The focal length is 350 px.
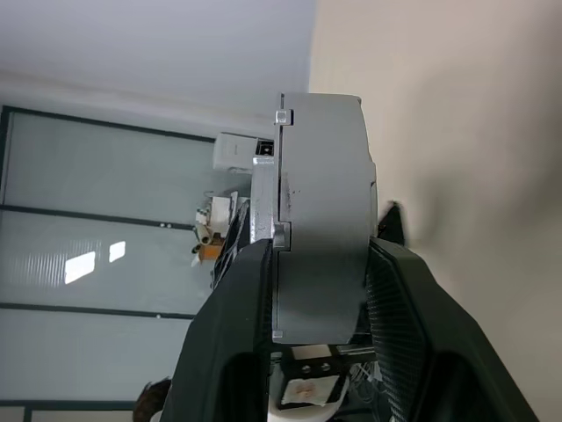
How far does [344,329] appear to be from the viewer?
0.328ft

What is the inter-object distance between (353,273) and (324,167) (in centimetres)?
2.9

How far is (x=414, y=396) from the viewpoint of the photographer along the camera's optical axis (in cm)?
6.4

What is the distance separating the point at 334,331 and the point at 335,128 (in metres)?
0.058

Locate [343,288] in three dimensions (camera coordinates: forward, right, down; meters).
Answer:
(0.092, 0.017, 0.020)

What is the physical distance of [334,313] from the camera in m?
0.096

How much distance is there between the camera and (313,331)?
0.101m

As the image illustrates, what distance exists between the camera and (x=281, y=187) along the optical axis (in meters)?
0.091

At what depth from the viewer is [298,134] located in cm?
9.7

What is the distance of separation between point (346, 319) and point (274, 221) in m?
0.035

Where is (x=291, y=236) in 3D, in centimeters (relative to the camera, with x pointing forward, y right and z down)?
(8.9, 0.3, 0.6)

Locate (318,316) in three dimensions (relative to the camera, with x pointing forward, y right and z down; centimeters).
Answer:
(9.7, 1.1, 2.8)

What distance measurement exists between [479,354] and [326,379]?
0.119 metres

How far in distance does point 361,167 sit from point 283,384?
0.123 m

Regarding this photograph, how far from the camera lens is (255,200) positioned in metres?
0.123

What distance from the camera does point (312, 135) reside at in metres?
0.097

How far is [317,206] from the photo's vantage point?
90 mm

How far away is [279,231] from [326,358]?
4.11 inches

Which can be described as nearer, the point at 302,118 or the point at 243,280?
the point at 243,280
